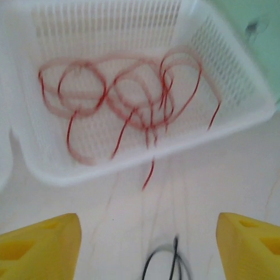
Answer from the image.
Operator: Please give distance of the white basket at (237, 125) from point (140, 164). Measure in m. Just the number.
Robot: 0.152
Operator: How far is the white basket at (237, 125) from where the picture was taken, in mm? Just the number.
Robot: 301
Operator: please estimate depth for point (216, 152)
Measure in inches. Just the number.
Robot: 15.8
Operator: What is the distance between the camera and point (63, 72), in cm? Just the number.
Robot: 38.6
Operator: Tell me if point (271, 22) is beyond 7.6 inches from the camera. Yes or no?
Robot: Yes.
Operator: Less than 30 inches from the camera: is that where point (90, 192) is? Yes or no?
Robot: Yes.
